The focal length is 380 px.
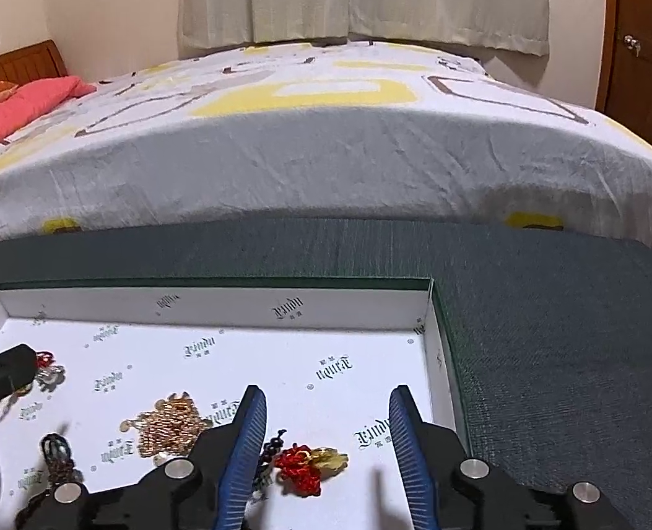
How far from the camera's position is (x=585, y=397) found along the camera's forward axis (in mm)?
165

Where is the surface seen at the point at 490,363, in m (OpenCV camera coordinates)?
(0.092, 0.053, 0.194)

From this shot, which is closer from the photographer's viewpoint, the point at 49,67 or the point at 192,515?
the point at 192,515

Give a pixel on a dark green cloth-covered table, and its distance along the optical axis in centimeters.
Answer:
(607,399), 16.1 centimeters

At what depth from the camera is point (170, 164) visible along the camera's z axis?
378 millimetres

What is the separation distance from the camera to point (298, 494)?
13.4 cm

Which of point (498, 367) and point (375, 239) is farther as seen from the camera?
point (375, 239)

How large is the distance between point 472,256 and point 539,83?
172.5 cm

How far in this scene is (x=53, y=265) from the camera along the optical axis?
32.4 centimetres

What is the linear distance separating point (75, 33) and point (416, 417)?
2361mm

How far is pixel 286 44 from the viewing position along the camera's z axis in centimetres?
142.0

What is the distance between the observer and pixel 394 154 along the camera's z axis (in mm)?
348

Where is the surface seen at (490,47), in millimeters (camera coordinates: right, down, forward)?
(715, -984, 1382)

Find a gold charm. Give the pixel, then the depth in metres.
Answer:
(310, 467), 0.133 metres

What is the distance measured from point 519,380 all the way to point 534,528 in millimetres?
139

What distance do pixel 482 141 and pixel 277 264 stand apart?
22.4 cm

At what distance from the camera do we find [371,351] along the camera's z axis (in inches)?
7.64

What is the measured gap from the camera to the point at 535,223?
355 millimetres

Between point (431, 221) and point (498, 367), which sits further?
point (431, 221)
